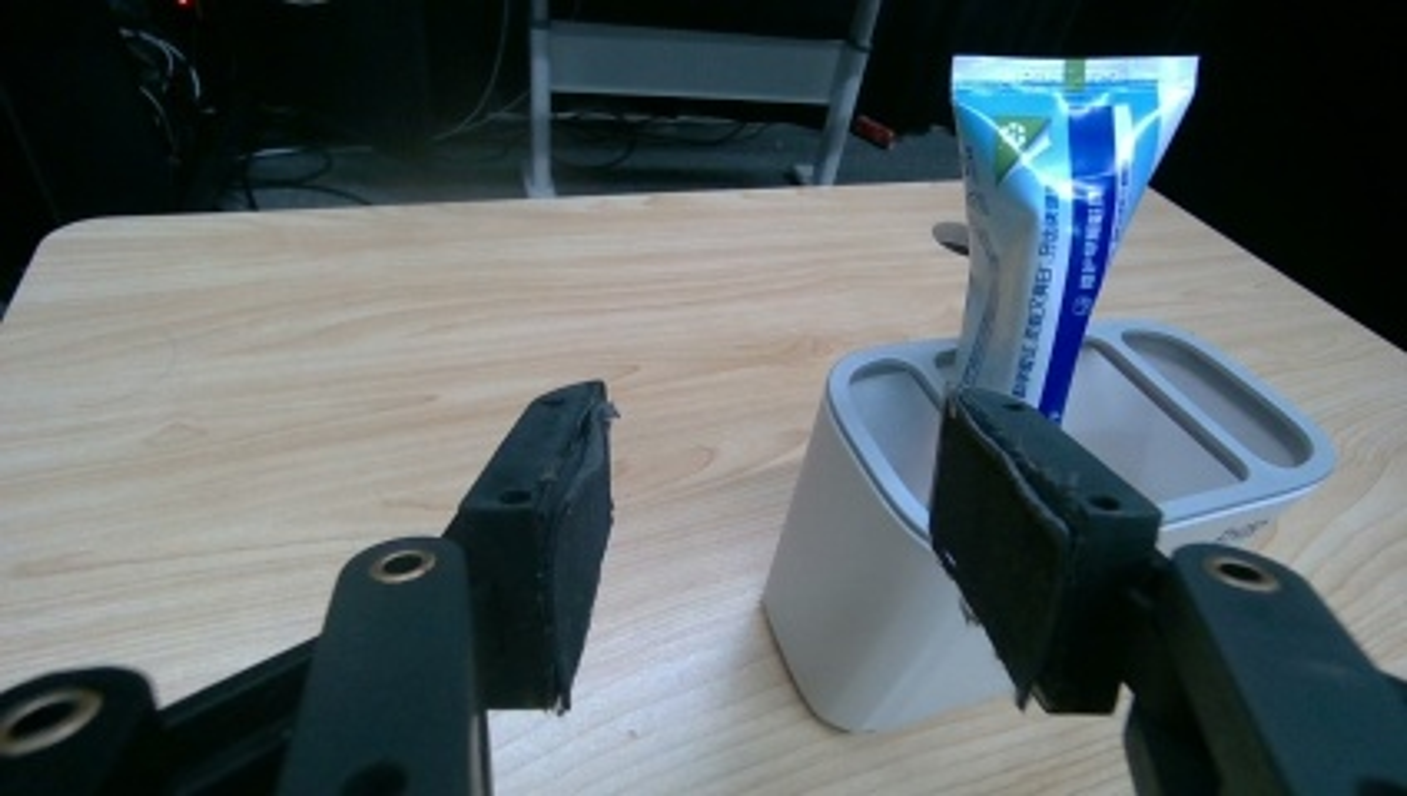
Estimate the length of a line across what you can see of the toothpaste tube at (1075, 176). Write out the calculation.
Real span ≈ 7.1 cm
Endpoints: (1075, 61), (1075, 356)
Span in the image = 356 − 61 = 295 px
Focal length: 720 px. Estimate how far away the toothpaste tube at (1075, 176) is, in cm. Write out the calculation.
Depth = focal length × real span ÷ span in the image = 720 × 7.1 ÷ 295 = 17.3 cm
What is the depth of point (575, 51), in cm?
154.1
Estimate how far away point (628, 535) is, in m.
0.29
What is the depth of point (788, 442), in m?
0.34
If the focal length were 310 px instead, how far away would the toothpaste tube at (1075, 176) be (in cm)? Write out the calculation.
Depth = focal length × real span ÷ span in the image = 310 × 7.1 ÷ 295 = 7.5 cm
